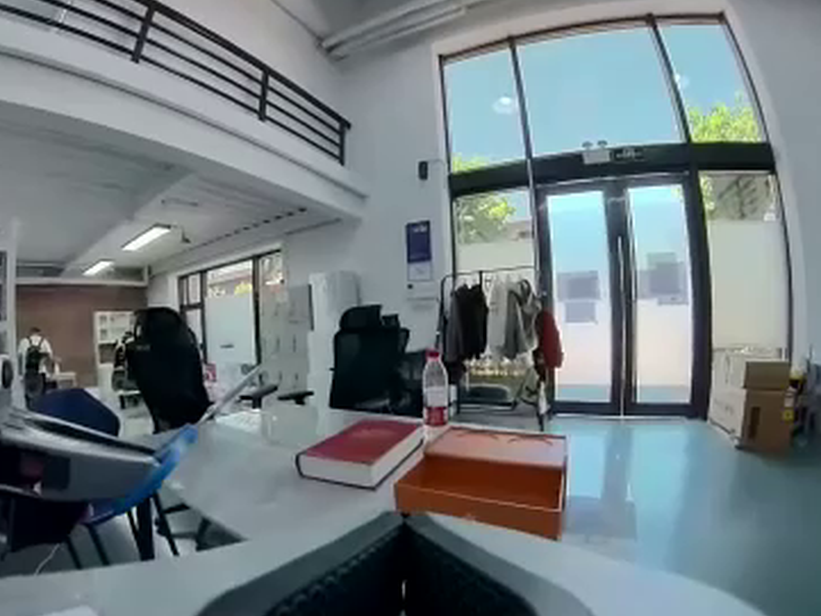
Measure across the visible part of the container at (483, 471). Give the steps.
Actual size ~ 25.1 cm
Edge pixels: (415, 463), (565, 489)
Size in pixels = sqrt((565 - 415)**2 + (489 - 463)**2) = 152 px
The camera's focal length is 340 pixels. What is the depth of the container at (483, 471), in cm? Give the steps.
Depth = focal length * actual size / size in pixels = 340 * 25.1 / 152 = 56.1 cm
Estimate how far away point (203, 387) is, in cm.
131.4
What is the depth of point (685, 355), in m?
2.813
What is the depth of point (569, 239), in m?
3.250
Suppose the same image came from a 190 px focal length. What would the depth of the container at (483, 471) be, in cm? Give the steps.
Depth = focal length * actual size / size in pixels = 190 * 25.1 / 152 = 31.4 cm
